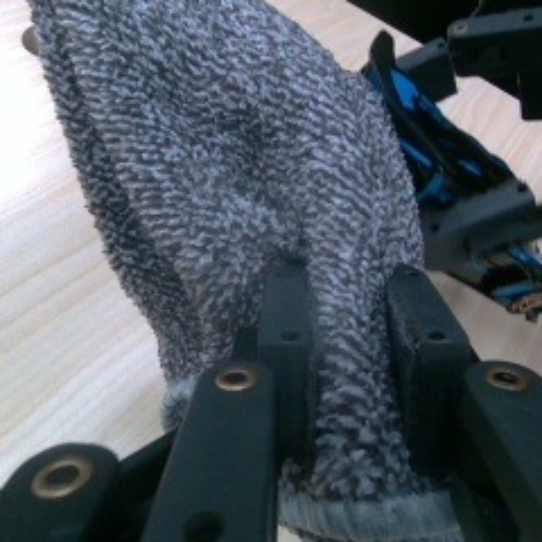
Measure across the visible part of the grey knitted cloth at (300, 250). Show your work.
Real size ≈ 7.8 cm
Opposite edges: (137, 305), (416, 212)
Apparent size = √((416 - 137)² + (305 - 212)²) = 294 px
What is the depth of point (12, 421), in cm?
19.3
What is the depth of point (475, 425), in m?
0.067
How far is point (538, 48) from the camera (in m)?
0.172
